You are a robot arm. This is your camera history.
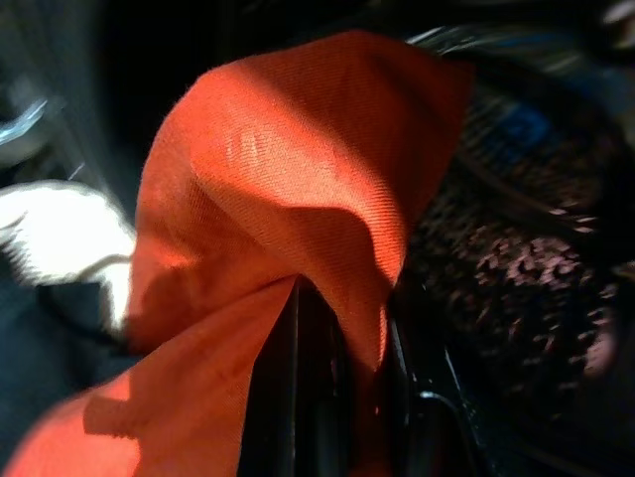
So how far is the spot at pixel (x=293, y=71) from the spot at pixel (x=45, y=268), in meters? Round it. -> 0.20
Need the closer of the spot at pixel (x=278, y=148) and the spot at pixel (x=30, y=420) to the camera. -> spot at pixel (x=278, y=148)
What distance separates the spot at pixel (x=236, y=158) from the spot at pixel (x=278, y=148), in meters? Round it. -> 0.01
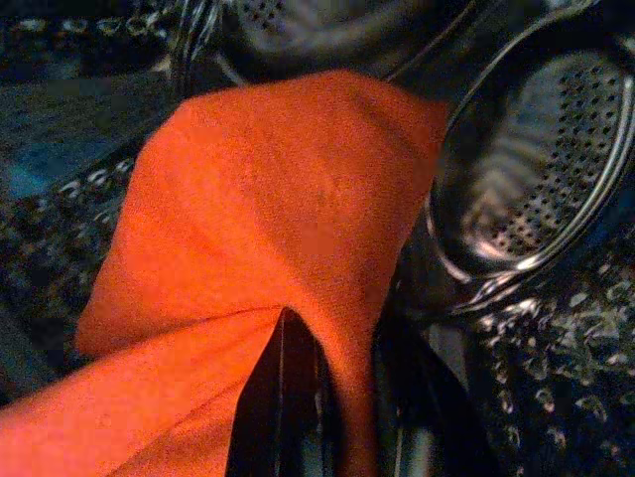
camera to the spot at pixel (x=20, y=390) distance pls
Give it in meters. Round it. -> 0.18
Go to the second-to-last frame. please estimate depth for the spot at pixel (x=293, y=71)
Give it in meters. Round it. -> 0.09
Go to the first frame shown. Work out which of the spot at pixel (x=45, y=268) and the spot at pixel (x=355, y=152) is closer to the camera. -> spot at pixel (x=355, y=152)
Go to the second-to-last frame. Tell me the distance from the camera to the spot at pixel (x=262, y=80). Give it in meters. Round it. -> 0.09
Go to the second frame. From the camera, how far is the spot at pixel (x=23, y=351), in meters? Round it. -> 0.19
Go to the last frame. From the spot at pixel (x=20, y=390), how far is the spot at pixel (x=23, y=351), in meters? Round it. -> 0.02
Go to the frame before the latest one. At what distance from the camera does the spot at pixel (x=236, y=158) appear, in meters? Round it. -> 0.09
